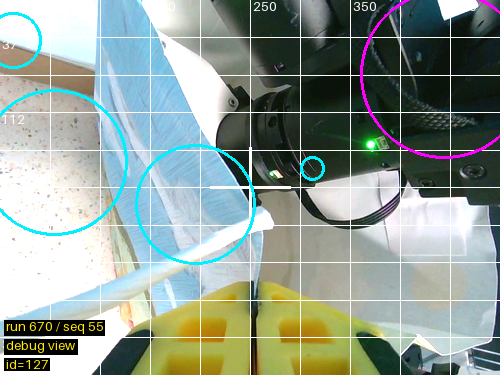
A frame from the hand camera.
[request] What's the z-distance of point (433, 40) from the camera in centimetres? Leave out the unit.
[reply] 11.4
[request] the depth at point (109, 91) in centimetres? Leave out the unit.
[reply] 16.0
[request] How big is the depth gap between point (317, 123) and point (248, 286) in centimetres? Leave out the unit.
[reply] 5.4
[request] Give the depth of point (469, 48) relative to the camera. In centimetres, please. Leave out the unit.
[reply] 10.0
